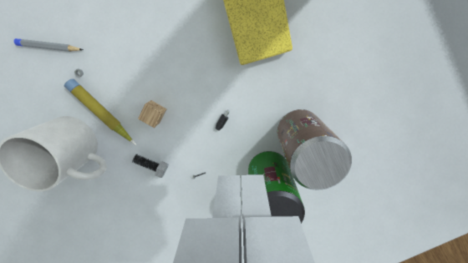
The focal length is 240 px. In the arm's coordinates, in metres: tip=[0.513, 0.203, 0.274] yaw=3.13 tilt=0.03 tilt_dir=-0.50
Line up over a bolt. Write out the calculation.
Bolt: at (151, 165)
Where the gripper would land: (242, 106)
Offset right in the picture ≈ -0.147 m
Offset up in the picture ≈ -0.088 m
Picture right, in the arm's axes = (cos(yaw), sin(yaw)) = (cos(3.13), sin(3.13)) = (-1.000, 0.012)
Picture up, in the arm's axes = (-sin(yaw), cos(yaw)) = (-0.012, -1.000)
Move = offset right × picture right + offset up × picture up = -0.147 × (-1.000, 0.012) + (-0.088) × (-0.012, -1.000) = (0.148, 0.086) m
New position = tip + move = (0.513, 0.203) + (0.148, 0.086) = (0.661, 0.289) m
Length of the move = √(0.148² + 0.086²) = 0.171 m
Lined up already (within 0.02 m)? 0.171 ≥ 0.02, so no
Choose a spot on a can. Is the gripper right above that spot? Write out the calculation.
Can: at (312, 150)
Where the gripper would land: (242, 106)
Offset right in the picture ≈ 0.074 m
Offset up in the picture ≈ -0.021 m
Picture right, in the arm's axes = (cos(yaw), sin(yaw)) = (cos(3.13), sin(3.13)) = (-1.000, 0.012)
Picture up, in the arm's axes = (-sin(yaw), cos(yaw)) = (-0.012, -1.000)
Move = offset right × picture right + offset up × picture up = 0.074 × (-1.000, 0.012) + (-0.021) × (-0.012, -1.000) = (-0.074, 0.022) m
New position = tip + move = (0.513, 0.203) + (-0.074, 0.022) = (0.439, 0.225) m
Length of the move = √((-0.074)² + 0.022²) = 0.077 m
Lined up (within 0.02 m)? 0.077 ≥ 0.02, so no
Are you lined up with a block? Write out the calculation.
Block: at (152, 113)
Where the gripper would land: (242, 106)
Offset right in the picture ≈ -0.128 m
Offset up in the picture ≈ -0.001 m
Picture right, in the arm's axes = (cos(yaw), sin(yaw)) = (cos(3.13), sin(3.13)) = (-1.000, 0.012)
Picture up, in the arm's axes = (-sin(yaw), cos(yaw)) = (-0.012, -1.000)
Move = offset right × picture right + offset up × picture up = -0.128 × (-1.000, 0.012) + (-0.001) × (-0.012, -1.000) = (0.128, -0.001) m
New position = tip + move = (0.513, 0.203) + (0.128, -0.001) = (0.641, 0.202) m
Length of the move = √(0.128² + (-0.001)²) = 0.128 m
Lined up (within 0.02 m)? 0.128 ≥ 0.02, so no
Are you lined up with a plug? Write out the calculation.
Plug: at (222, 120)
Where the gripper would land: (242, 106)
Offset right in the picture ≈ -0.030 m
Offset up in the picture ≈ -0.018 m
Picture right, in the arm's axes = (cos(yaw), sin(yaw)) = (cos(3.13), sin(3.13)) = (-1.000, 0.012)
Picture up, in the arm's axes = (-sin(yaw), cos(yaw)) = (-0.012, -1.000)
Move = offset right × picture right + offset up × picture up = -0.030 × (-1.000, 0.012) + (-0.018) × (-0.012, -1.000) = (0.030, 0.018) m
New position = tip + move = (0.513, 0.203) + (0.030, 0.018) = (0.543, 0.221) m
Length of the move = √(0.030² + 0.018²) = 0.035 m
Lined up (within 0.02 m)? 0.035 ≥ 0.02, so no
